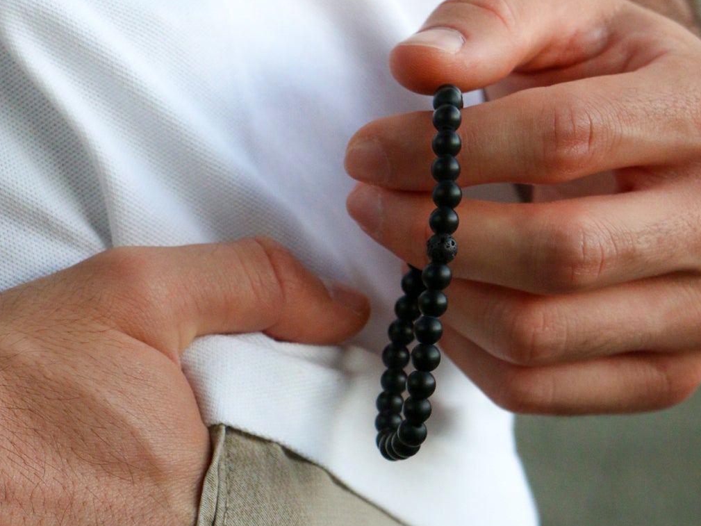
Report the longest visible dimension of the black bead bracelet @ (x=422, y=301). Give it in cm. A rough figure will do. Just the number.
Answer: 9
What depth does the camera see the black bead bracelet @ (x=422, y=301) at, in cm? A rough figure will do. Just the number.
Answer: 32
